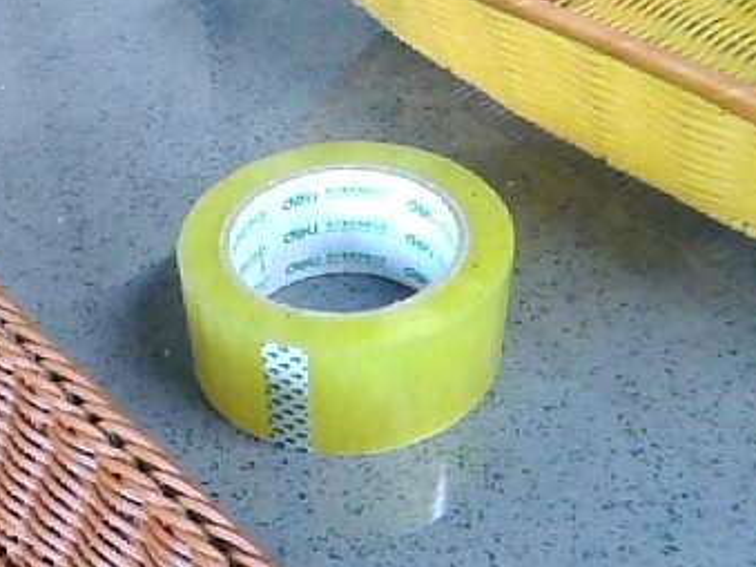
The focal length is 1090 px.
- How wide is the tape seen at (369, 380) from the gripper's point of view? Reply in plain English.
- To grasp the tape seen at (369, 380), the gripper must open about 10 cm.
